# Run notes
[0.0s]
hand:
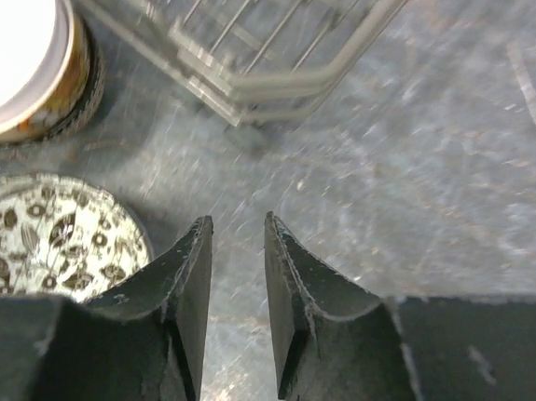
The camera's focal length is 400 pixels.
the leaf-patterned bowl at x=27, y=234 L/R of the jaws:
left
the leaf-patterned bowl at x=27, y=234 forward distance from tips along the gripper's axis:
46 mm
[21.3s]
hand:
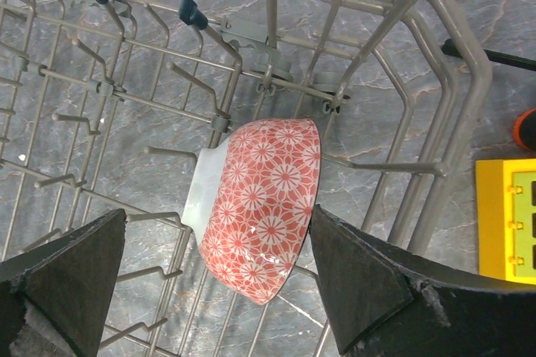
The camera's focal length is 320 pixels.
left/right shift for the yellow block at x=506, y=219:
right 201 mm
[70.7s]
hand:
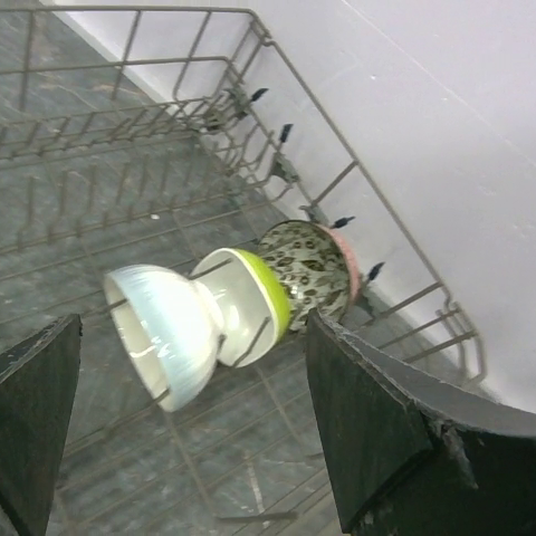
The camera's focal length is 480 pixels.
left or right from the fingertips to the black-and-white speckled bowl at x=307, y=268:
right
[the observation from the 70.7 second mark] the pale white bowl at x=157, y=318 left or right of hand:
left
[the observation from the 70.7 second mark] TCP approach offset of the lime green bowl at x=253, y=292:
164 mm
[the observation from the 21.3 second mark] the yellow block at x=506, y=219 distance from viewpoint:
222 mm
